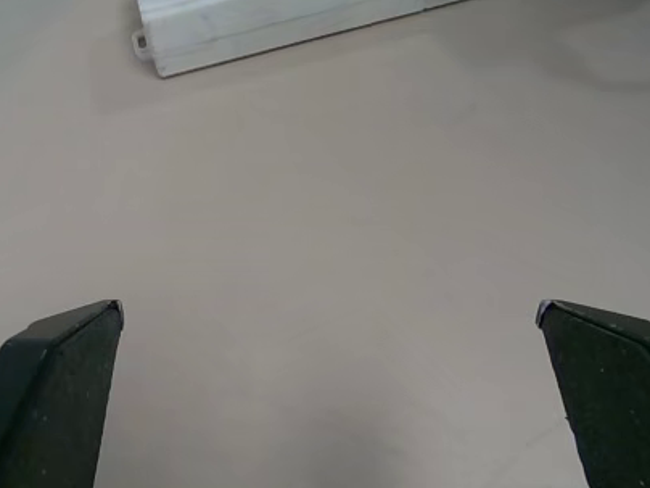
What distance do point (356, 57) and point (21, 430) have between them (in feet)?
0.833

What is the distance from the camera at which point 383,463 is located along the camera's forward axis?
0.580 ft

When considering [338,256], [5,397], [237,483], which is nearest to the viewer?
[5,397]

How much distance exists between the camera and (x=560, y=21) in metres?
0.294

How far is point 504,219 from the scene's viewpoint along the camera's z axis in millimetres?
230

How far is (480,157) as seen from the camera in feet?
0.824

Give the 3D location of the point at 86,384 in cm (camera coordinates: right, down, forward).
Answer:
(-3.3, 1.9, 8.3)

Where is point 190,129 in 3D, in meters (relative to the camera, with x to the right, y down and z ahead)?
(-0.058, -0.049, 0.272)

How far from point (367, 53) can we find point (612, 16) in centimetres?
10.8

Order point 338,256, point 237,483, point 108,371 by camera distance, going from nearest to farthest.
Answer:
point 108,371
point 237,483
point 338,256

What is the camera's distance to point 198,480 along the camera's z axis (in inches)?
6.71

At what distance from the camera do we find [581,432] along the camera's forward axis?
9.3 centimetres

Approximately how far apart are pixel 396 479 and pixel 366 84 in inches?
6.69

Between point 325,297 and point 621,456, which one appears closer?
point 621,456

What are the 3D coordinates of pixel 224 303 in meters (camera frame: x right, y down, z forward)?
(-0.034, 0.020, 0.211)

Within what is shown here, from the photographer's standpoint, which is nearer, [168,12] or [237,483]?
[237,483]

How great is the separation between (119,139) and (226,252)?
0.083m

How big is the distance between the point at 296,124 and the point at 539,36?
0.378 ft

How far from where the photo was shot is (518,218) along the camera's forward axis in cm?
23.1

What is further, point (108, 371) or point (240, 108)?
point (240, 108)

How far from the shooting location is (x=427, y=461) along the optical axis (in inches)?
6.96

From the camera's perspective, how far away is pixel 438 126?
0.262 meters

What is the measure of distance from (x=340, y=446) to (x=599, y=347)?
0.106 m
